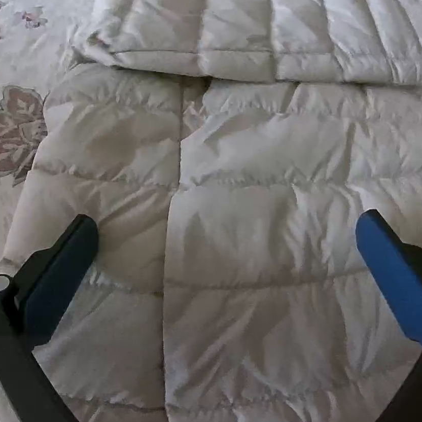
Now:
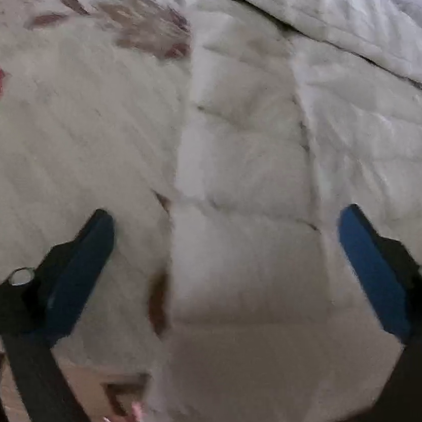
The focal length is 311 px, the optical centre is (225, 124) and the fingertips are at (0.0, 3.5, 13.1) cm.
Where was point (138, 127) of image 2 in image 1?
out of view
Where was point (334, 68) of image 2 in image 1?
[263, 130]
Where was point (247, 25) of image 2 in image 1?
[110, 107]
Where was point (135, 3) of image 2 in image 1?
[13, 106]
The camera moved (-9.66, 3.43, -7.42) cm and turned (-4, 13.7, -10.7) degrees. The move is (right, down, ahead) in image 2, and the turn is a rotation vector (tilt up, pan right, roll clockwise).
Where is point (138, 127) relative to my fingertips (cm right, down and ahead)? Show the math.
Match in image 1: out of view, so can't triangulate
Depth by eye ≈ 14.4 cm
Right of the camera = (x - centre x) * depth / focal length = (138 - 225) * 14.4 / 311 = -4.0 cm
Down from the camera = (y - centre y) * depth / focal length = (127 - 124) * 14.4 / 311 = 0.1 cm
Offset = (right, down, depth) - fingertips = (-4.0, 0.1, 14.4) - (0.0, 3.5, 13.1) = (-4.0, -3.4, 1.3) cm
Would the fingertips close on that exact spot? no
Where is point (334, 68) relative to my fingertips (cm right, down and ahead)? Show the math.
Match in image 1: (263, 130)
Lens distortion: small
With the camera's turn undone = (263, 130) rotated by (4, -13.7, 10.7) degrees = (189, 108)
Disparity in x = 189 - 334 = -145 px
Pixels from centre = 189 - 225 = -36 px
Depth = (focal length * move right - pixels from centre * move ahead) / disparity = (311 * (-9.66) - (-36) * (-7.42)) / (-145) = (-3004.26 - 267.12) / (-145) = -3271.38 / (-145) = 22.6 cm
Right of the camera ≈ 8.4 cm
Down from the camera ≈ -4.3 cm
Offset = (right, down, depth) - fingertips = (8.4, -4.3, 22.6) - (0.0, 3.5, 13.1) = (8.4, -7.8, 9.5) cm
Would the fingertips close on that exact spot? no
